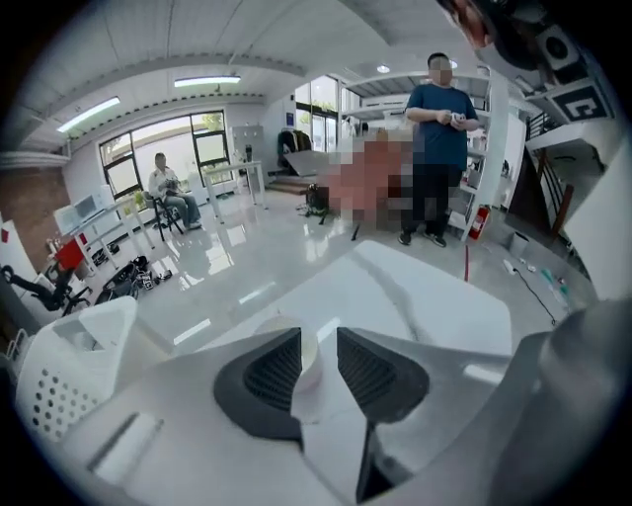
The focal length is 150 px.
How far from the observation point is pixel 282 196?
120.40 inches

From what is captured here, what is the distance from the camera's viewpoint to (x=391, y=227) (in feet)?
5.238

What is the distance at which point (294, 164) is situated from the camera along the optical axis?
3.739m

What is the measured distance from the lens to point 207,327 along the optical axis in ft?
2.233

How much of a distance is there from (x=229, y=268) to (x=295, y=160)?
152.71 inches

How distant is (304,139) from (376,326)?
5.668 meters

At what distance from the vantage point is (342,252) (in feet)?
4.090

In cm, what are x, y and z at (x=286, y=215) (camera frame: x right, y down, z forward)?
(-42.8, -53.4, 200.2)

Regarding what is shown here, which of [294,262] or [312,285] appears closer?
[312,285]

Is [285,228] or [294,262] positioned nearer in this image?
[294,262]

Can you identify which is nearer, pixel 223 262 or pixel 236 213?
pixel 223 262

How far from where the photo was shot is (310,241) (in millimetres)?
1408

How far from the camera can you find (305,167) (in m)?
3.849

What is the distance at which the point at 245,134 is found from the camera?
10.096 feet

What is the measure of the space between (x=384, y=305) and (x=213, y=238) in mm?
1907

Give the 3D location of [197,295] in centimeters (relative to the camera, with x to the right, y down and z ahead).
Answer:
(-84.9, 29.3, 85.9)

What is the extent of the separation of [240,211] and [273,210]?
63.9cm
